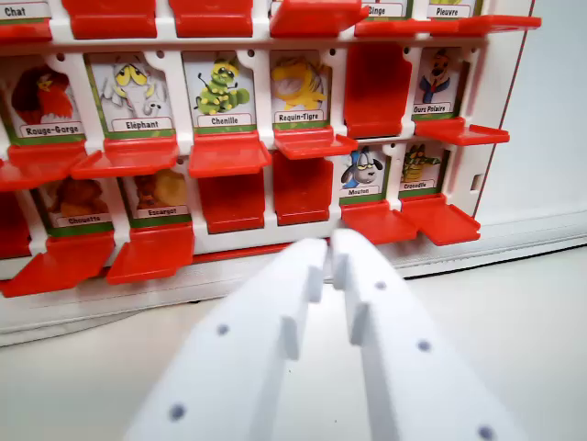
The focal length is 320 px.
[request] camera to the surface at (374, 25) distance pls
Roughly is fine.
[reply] 118 mm
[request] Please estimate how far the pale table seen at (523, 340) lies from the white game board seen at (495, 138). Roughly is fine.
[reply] 131 mm
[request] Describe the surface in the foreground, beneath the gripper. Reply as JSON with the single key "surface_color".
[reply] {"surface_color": "white"}
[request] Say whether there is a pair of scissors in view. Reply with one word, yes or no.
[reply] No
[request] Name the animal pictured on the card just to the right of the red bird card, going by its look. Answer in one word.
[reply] Elephant
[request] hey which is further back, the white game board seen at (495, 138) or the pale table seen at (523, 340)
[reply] the pale table
